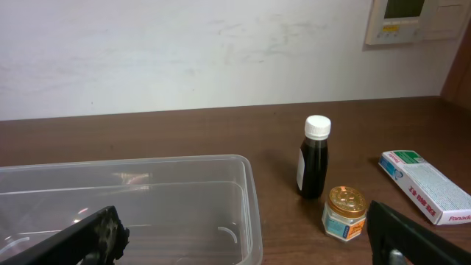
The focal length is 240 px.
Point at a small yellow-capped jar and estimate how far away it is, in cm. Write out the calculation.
Position in the image: (346, 202)
Edges: (338, 238), (351, 188)
Size in pixels = √((351 - 338)² + (238 - 188)²) = 52 px
Physical size ≈ 5.9 cm
Depth = focal length × physical size / size in pixels = 240 × 5.9 / 52 = 27.2 cm
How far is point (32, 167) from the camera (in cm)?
26.5
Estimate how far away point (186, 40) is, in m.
0.56
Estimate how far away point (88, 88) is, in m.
0.61
